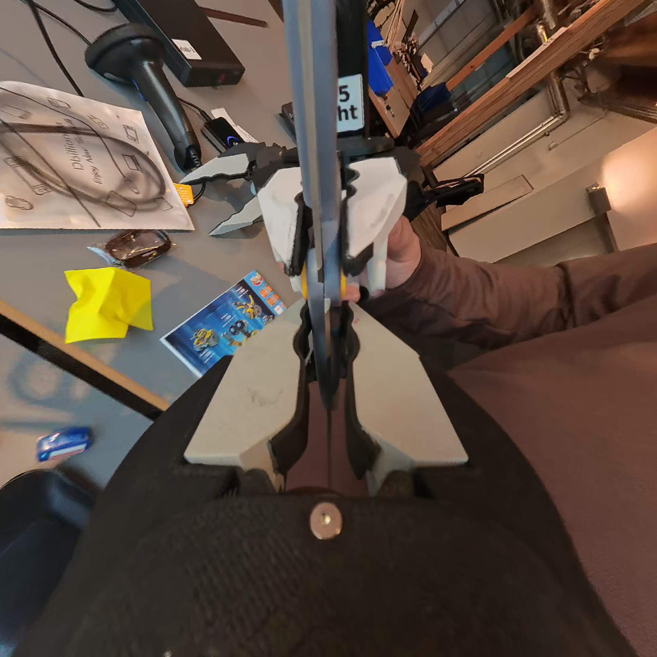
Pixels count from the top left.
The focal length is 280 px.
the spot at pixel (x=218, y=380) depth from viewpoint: 8.5 cm
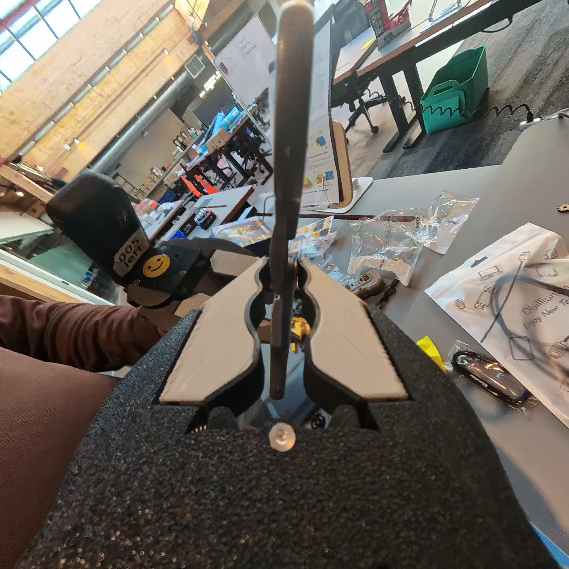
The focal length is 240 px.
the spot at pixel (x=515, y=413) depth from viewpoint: 25.9 cm
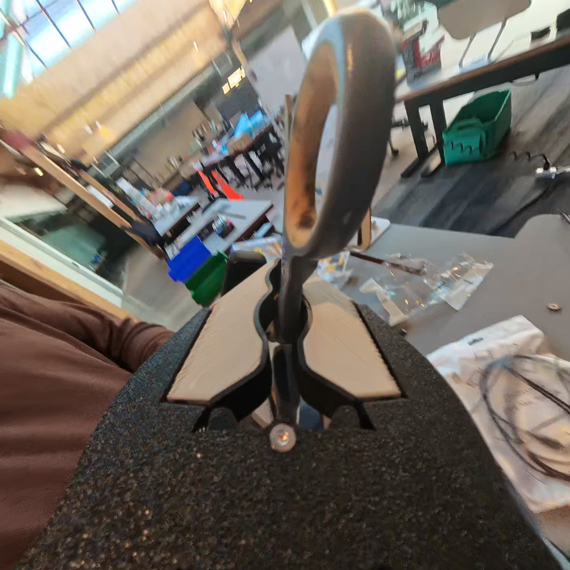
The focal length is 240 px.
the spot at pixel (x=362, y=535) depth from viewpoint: 3.9 cm
